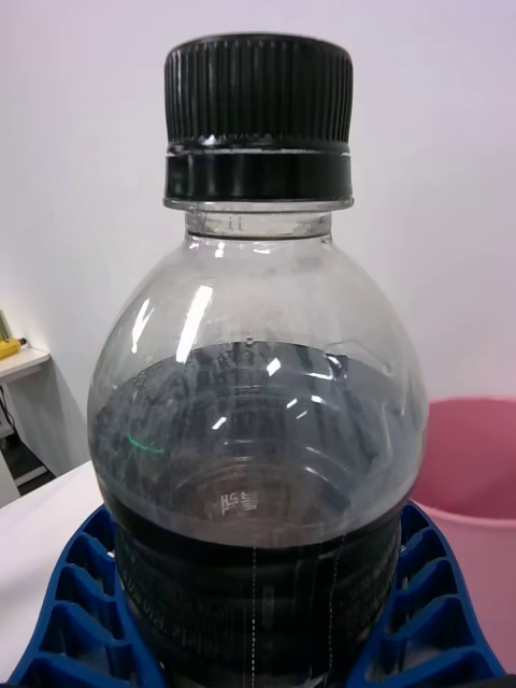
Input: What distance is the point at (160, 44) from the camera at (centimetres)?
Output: Its depth is about 56.1 centimetres.
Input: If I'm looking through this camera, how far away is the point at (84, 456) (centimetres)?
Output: Maybe 169.7 centimetres.
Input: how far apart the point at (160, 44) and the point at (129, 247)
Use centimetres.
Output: roughly 35.2 centimetres
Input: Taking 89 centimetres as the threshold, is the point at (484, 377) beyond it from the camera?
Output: no
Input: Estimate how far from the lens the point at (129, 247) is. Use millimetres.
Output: Roughly 815 millimetres.
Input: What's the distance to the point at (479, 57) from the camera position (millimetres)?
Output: 311 millimetres, roughly.
